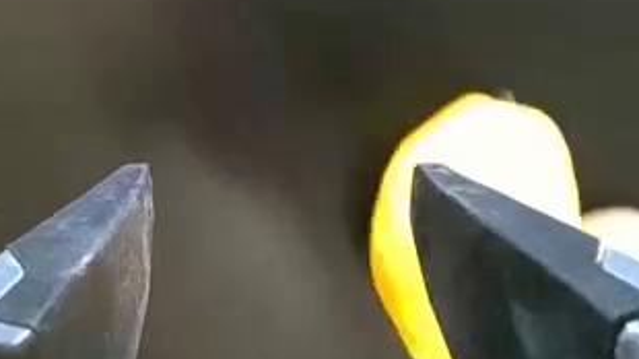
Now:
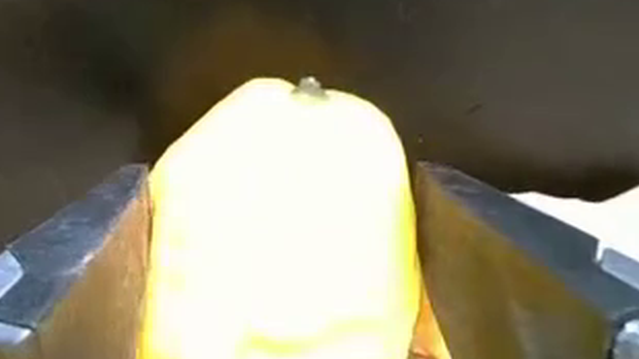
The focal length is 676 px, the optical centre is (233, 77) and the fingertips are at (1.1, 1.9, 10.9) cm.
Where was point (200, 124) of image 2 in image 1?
[431, 124]
